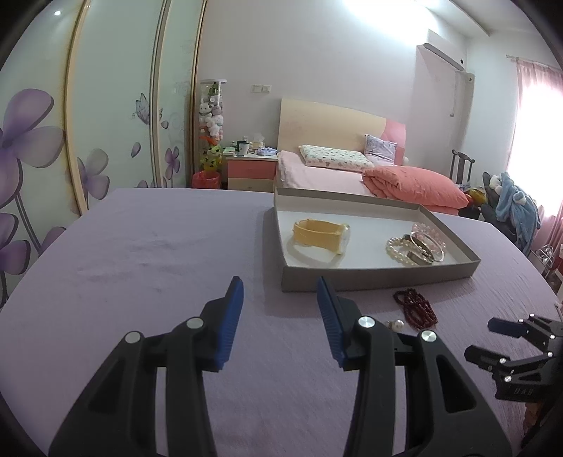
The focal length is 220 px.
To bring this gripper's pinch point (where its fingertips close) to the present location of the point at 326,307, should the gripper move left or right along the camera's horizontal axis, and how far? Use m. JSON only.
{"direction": "right", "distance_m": 0.022}

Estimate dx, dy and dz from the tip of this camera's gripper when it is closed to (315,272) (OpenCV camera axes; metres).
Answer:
(0.034, 0.006, 0.071)

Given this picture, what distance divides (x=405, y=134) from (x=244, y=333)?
2683mm

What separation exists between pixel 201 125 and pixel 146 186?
35.71 inches

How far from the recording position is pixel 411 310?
0.644 feet

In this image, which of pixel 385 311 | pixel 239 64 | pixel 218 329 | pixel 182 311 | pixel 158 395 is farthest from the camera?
pixel 239 64

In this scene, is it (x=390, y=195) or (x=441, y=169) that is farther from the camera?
(x=441, y=169)

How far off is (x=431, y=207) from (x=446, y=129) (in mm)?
2001

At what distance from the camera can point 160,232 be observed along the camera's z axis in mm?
280

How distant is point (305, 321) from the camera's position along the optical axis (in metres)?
0.186

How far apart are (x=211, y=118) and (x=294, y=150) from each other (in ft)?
2.882

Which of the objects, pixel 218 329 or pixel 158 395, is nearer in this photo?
pixel 218 329

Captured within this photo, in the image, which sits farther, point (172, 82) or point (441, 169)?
point (441, 169)

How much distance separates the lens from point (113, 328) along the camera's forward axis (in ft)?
0.461

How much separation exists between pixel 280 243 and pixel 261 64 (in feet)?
7.105

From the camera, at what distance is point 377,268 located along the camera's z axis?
20.7 cm

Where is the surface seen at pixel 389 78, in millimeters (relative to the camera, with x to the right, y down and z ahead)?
(1219, -1696, 1760)

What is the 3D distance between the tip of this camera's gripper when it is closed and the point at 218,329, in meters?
0.061

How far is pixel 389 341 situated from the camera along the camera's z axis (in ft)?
0.205

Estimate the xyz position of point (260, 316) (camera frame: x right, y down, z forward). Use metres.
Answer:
(-0.018, 0.080, 0.187)

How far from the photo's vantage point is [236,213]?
0.348 meters

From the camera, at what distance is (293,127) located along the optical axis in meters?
1.973

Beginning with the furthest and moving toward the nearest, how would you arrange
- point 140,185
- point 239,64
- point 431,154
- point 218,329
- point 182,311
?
point 431,154 > point 239,64 > point 140,185 > point 182,311 > point 218,329

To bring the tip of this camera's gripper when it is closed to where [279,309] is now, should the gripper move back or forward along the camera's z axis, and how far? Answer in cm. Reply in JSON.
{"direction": "forward", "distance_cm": 6.5}

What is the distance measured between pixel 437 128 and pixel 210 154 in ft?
9.190

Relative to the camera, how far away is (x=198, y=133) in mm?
1794

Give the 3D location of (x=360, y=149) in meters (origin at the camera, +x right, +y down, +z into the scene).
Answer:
(0.867, -0.862, 2.122)
